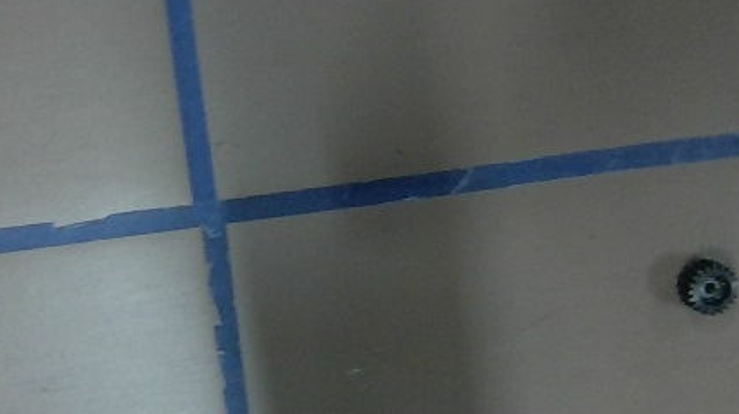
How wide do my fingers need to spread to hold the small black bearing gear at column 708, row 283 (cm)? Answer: roughly 2.4 centimeters
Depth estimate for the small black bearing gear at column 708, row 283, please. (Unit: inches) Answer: It's roughly 13.0 inches from the lens.
